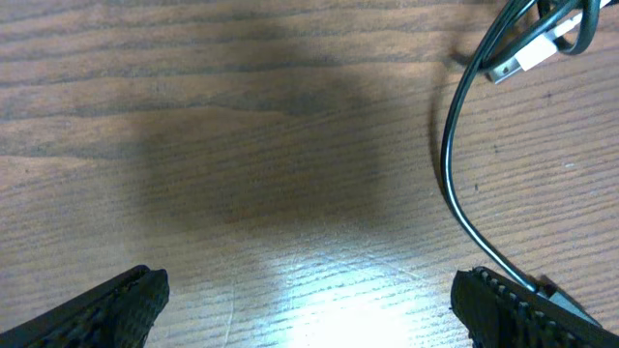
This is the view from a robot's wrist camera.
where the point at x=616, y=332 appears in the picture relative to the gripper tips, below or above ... below
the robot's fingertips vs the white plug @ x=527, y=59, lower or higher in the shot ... lower
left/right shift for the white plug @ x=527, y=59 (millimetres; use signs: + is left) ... -97
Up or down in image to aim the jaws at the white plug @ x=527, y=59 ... up
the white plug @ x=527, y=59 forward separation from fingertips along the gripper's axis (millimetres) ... 76
